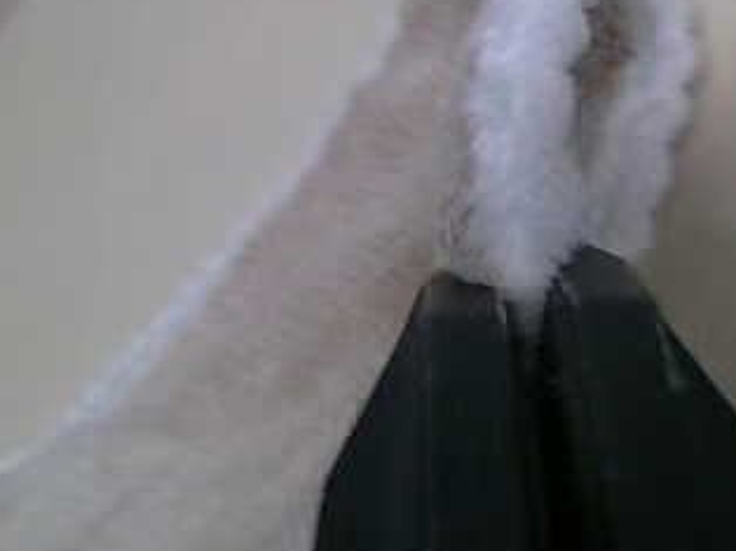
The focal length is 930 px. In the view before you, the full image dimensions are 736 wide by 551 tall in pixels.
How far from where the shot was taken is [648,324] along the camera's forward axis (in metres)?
0.072

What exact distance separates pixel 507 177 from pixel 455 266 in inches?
0.41

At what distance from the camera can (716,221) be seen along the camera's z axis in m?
0.109

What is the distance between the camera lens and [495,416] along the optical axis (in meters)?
0.066

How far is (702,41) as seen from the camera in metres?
0.119

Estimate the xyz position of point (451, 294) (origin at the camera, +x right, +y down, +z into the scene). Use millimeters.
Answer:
(7, 1, 76)

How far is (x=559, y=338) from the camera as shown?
0.074 meters

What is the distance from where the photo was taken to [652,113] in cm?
11.5

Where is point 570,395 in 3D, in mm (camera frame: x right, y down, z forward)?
(15, 9, 69)

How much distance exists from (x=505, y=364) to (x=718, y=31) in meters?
0.071

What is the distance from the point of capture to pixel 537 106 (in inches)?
3.72

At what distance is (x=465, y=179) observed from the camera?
88 mm

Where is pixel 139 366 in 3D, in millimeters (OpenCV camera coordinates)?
(-45, 18, 189)

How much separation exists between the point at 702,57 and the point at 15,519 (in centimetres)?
17.3

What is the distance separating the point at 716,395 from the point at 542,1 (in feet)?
0.189

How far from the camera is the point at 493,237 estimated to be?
0.271 ft
